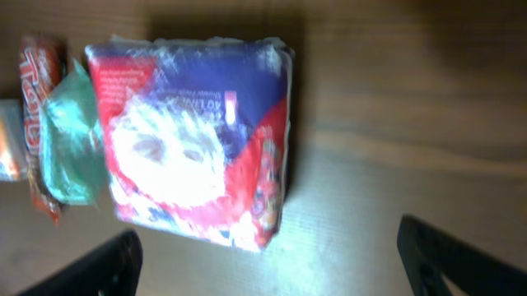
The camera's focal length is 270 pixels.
<question>To get my fingers lined up with the pale green packet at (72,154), which way and how far do I move sideways? Use a full sentence.</question>
<answer>The sideways correction needed to align the end effector with the pale green packet is 156mm left.</answer>
<question>Give me the depth of the pale green packet. Use a full sentence.</question>
<answer>Judging by eye, the pale green packet is 218mm from the camera.</answer>
